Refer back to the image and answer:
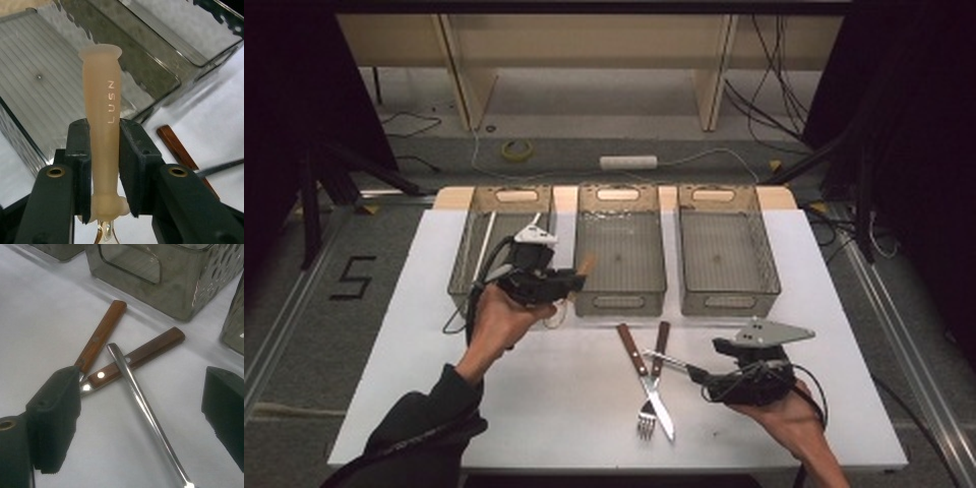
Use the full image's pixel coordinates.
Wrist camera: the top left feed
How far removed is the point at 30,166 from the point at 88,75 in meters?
0.132

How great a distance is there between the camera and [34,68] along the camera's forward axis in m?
0.269

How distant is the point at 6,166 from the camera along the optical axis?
19.9 centimetres

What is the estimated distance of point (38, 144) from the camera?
220mm

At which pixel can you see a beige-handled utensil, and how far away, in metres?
[104,102], 0.093 metres

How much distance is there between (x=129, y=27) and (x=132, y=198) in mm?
236

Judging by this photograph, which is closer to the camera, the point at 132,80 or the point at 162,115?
the point at 132,80

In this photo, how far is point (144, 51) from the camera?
0.761 ft

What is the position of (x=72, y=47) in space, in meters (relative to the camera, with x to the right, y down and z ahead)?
(-0.071, -0.108, 0.310)

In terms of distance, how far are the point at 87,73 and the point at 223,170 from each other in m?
0.242

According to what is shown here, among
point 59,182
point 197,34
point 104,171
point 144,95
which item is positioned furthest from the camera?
point 197,34

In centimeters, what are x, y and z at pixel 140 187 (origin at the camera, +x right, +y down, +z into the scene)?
(0.6, 2.2, 7.7)

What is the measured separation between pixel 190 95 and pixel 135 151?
27.4 centimetres

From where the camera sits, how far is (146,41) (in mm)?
263

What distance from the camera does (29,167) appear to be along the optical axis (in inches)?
7.80

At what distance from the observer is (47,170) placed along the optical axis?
68mm

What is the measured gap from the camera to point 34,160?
6.49 inches

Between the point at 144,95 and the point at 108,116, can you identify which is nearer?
the point at 108,116
